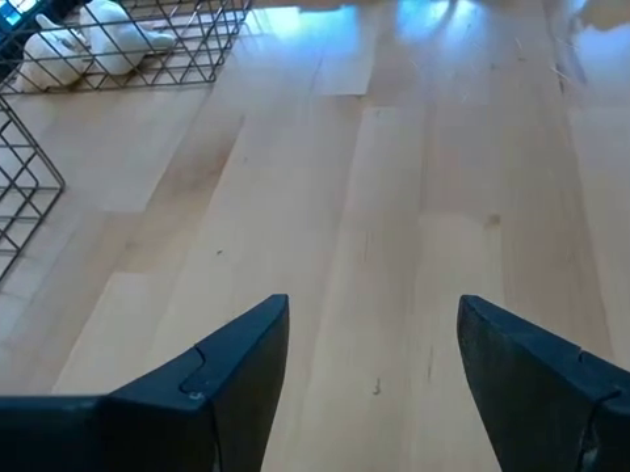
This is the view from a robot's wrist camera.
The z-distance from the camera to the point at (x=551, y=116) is 0.279 m.
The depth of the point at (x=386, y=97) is 0.321 m.
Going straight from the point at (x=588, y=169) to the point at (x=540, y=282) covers 0.088 m.
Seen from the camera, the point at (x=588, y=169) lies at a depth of 0.247 m.
